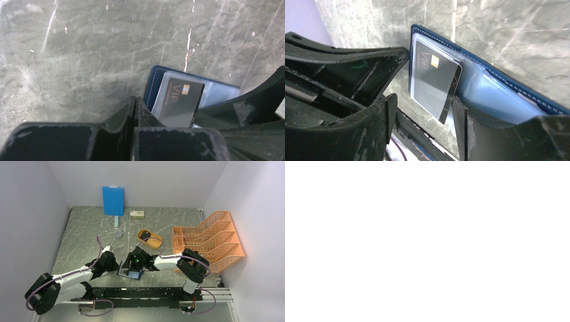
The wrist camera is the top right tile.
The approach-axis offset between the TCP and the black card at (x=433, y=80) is 15 millimeters.
